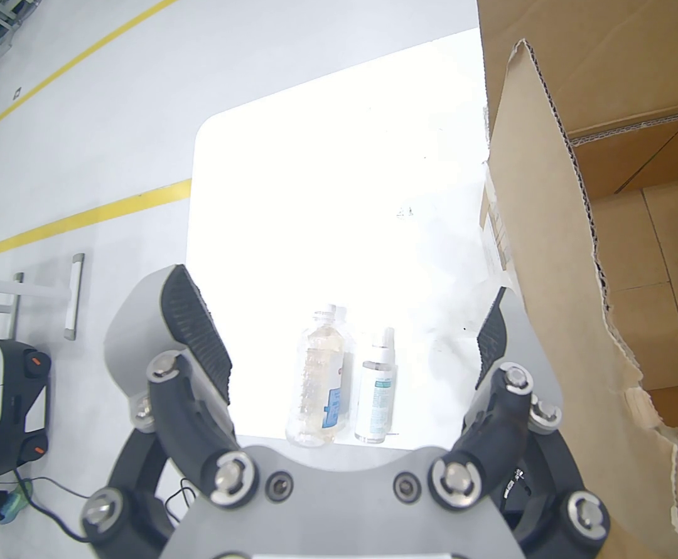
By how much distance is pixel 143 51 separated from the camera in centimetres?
165.0

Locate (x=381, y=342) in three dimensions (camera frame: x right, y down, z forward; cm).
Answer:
(5.4, 8.0, 38.5)

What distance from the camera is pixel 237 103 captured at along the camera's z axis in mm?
1339

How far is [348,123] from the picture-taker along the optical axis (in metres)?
0.434

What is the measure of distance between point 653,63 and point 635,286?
238 millimetres

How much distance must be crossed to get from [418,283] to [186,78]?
176.4cm

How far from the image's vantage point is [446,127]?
383mm

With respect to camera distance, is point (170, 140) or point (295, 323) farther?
point (170, 140)

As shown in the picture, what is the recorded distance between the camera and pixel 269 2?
1338mm

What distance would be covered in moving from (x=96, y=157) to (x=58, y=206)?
418 millimetres

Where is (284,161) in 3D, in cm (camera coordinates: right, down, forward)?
(-8.6, -18.6, 47.0)

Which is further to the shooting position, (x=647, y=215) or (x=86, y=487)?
(x=86, y=487)

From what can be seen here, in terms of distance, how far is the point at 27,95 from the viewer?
7.119 ft

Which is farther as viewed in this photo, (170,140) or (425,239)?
(170,140)

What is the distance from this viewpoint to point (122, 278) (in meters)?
1.503

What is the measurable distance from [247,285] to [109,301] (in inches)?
57.56

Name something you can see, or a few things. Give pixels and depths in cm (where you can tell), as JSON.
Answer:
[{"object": "clear bottle", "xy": [321, 380]}, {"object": "spray bottle", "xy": [378, 387], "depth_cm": 36.8}]

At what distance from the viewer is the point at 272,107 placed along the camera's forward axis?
1.605ft
